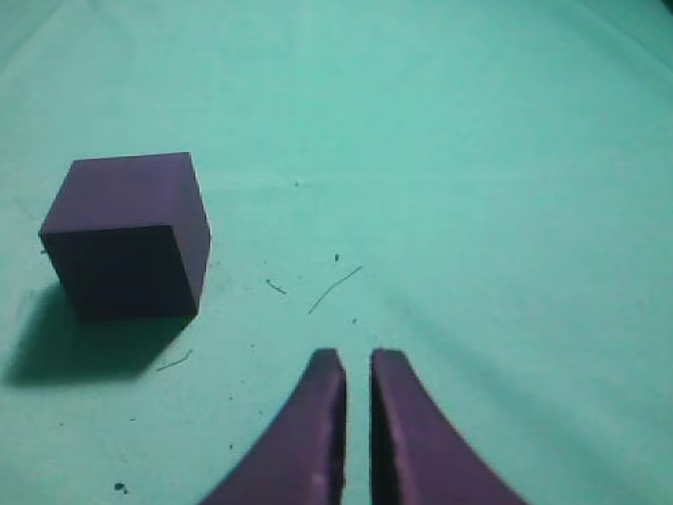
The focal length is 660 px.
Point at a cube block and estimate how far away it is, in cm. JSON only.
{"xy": [126, 227], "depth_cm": 27.3}
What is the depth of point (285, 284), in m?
0.32
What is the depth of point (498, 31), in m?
0.52
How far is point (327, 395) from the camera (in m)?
0.10
